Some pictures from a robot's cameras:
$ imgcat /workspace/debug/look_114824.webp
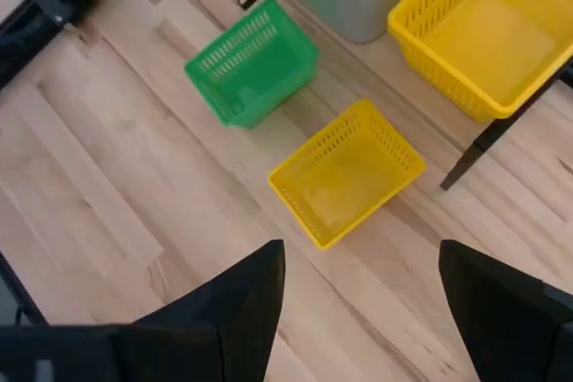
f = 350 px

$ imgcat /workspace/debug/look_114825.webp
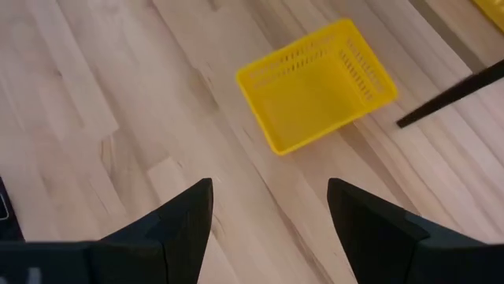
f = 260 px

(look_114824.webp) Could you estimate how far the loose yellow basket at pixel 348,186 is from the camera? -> 45.0 centimetres
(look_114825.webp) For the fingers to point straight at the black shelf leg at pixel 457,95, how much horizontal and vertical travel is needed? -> right by 17.3 centimetres, up by 1.8 centimetres
